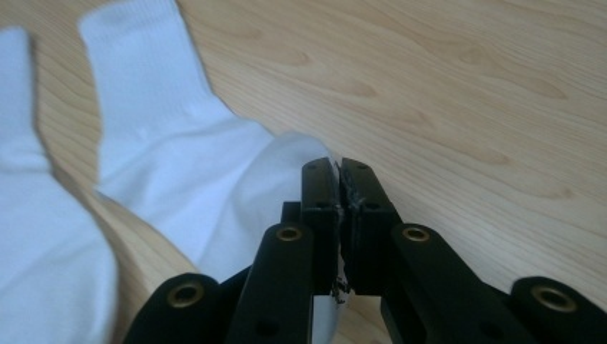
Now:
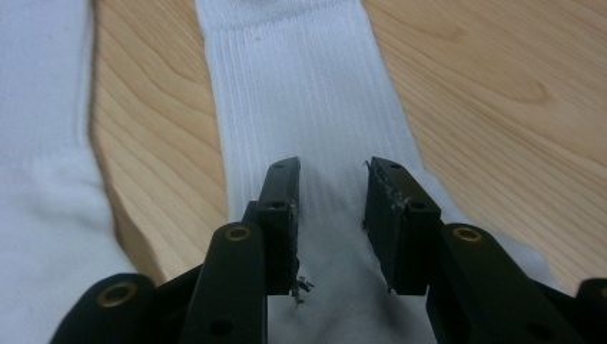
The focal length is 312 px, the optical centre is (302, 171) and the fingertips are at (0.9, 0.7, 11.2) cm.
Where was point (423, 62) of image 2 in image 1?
[237, 53]
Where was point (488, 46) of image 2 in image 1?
[276, 38]
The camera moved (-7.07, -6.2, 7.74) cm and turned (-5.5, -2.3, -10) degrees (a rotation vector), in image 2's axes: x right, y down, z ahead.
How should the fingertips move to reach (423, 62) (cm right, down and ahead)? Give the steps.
In image 1: (237, 53)
Lens distortion: small
With the camera's turn undone = (237, 53) rotated by (5.5, 2.3, 10) degrees = (272, 9)
Shift in x = 272 - 423 = -151 px
Pixels from centre = 272 - 302 = -30 px
Depth = (focal length * move right - pixels from centre * move ahead) / shift = (312 * (-7.07) - (-30) * 7.74) / (-151) = (-2205.84 - (-232.2)) / (-151) = -1973.64 / (-151) = 13.1 cm
Right of the camera = (x - centre x) * depth / focal length = (423 - 302) * 13.1 / 312 = 5.1 cm
Down from the camera = (y - centre y) * depth / focal length = (62 - 171) * 13.1 / 312 = -4.6 cm
From the fingertips = (right, down, depth) - fingertips = (5.1, -4.6, 13.1) - (0.9, 0.7, 11.2) = (4.2, -5.3, 1.9) cm
Between the fingers? no
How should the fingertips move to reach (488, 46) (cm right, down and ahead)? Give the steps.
In image 1: (276, 38)
Lens distortion: small
With the camera's turn undone = (276, 38) rotated by (5.5, 2.3, 10) degrees = (315, 0)
Shift in x = 315 - 488 = -173 px
Pixels from centre = 315 - 302 = 13 px
Depth = (focal length * move right - pixels from centre * move ahead) / shift = (312 * (-7.07) - 13 * 7.74) / (-173) = (-2205.84 - 100.62) / (-173) = -2306.46 / (-173) = 13.3 cm
Right of the camera = (x - centre x) * depth / focal length = (488 - 302) * 13.3 / 312 = 7.9 cm
Down from the camera = (y - centre y) * depth / focal length = (46 - 171) * 13.3 / 312 = -5.3 cm
From the fingertips = (right, down, depth) - fingertips = (7.9, -5.3, 13.3) - (0.9, 0.7, 11.2) = (7.0, -6.0, 2.1) cm
Between the fingers? no
